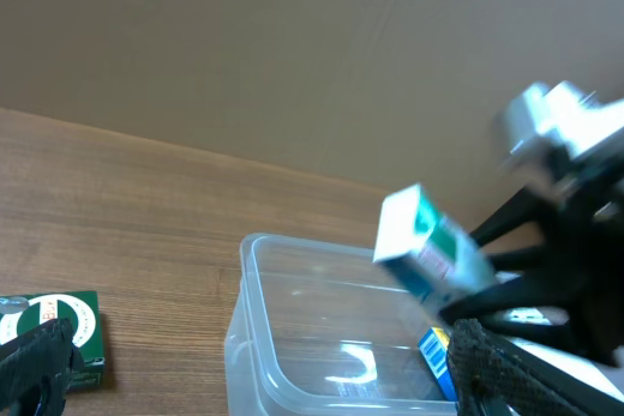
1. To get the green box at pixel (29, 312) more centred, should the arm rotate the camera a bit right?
no
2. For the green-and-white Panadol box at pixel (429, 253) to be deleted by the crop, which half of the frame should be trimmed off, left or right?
right
